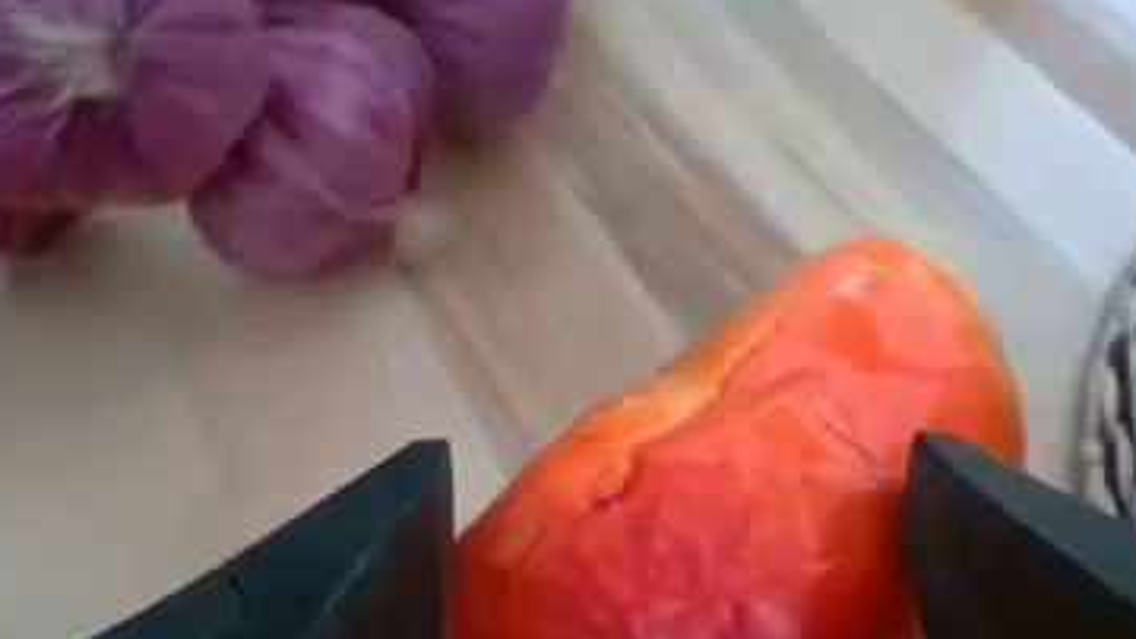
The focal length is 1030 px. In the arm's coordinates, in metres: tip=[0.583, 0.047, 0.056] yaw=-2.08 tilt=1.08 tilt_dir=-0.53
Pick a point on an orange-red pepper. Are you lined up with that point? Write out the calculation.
Orange-red pepper: pixel (707, 564)
Where the gripper would land if it went straight down: (680, 483)
Error right in the image ≈ 0.001 m
Error up in the image ≈ -0.011 m
Image right, in the arm's axes = (cos(yaw), sin(yaw)) = (cos(-2.08), sin(-2.08)) = (-0.487, -0.873)
Image up, in the arm's axes = (-sin(yaw), cos(yaw)) = (0.873, -0.487)
Move = error right × image right + error up × image up = 0.001 × (-0.487, -0.873) + (-0.011) × (0.873, -0.487) = (-0.010, 0.004) m
Goal = tip + move = (0.583, 0.047) + (-0.010, 0.004) = (0.573, 0.051) m
Distance to move = √((-0.010)² + 0.004²) = 0.011 m
Lined up (within 0.02 m)? 0.011 < 0.02, so yes
